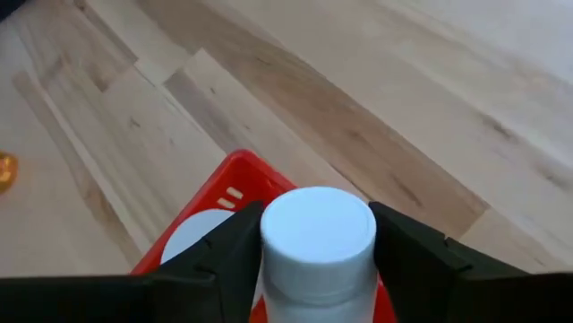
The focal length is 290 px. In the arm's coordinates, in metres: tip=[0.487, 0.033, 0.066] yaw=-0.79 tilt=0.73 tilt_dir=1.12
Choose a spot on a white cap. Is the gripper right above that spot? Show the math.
White cap: at (319, 229)
Where the gripper would land: (318, 211)
Error right in the picture ≈ 0.004 m
Error up in the picture ≈ -0.008 m
Picture right, in the arm's axes = (cos(yaw), sin(yaw)) = (cos(-0.79), sin(-0.79)) = (0.704, -0.710)
Picture up, in the arm's axes = (-sin(yaw), cos(yaw)) = (0.710, 0.704)
Move = error right · picture right + error up · picture up = 0.004 · (0.704, -0.710) + (-0.008) · (0.710, 0.704) = (-0.003, -0.008) m
Goal = tip + move = (0.487, 0.033) + (-0.003, -0.008) = (0.484, 0.025) m
Distance to move = √((-0.003)² + (-0.008)²) = 0.009 m
Lined up (within 0.02 m)? 0.009 < 0.02, so yes
